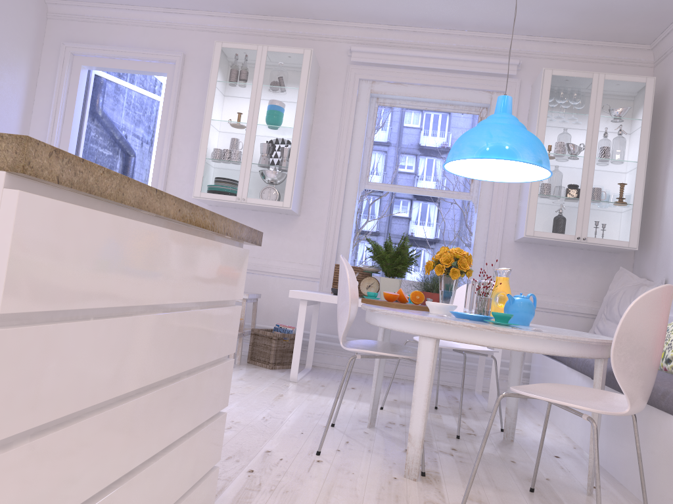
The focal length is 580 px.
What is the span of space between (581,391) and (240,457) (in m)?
1.29

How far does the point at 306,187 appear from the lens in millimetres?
5006

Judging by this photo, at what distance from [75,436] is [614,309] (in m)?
4.23

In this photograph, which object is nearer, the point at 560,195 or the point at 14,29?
the point at 560,195

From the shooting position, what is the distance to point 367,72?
5007 mm

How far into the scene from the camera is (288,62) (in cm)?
468

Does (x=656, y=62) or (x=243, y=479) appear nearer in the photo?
(x=243, y=479)

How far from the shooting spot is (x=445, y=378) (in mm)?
4749

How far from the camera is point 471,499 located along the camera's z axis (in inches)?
83.1

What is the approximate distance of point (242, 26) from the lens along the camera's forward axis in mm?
5155

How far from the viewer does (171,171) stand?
5156 millimetres

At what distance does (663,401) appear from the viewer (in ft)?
7.26

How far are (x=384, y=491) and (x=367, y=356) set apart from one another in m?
0.59

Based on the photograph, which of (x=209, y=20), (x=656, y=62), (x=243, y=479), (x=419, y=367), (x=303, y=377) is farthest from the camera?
(x=209, y=20)

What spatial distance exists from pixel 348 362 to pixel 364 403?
4.00 feet

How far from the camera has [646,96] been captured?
4.35 meters

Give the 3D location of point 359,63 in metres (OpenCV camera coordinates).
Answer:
(0.20, -1.62, 5.03)

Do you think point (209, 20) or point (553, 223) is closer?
point (553, 223)

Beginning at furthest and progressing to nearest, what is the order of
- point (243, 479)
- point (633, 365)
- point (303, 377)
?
point (303, 377), point (243, 479), point (633, 365)

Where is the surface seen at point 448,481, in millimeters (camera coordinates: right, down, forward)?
(438, 898, 2279)

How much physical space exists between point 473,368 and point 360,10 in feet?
10.0

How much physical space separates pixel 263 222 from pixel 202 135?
0.89 meters

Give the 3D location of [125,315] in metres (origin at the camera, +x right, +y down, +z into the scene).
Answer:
(-0.37, 0.11, 1.01)
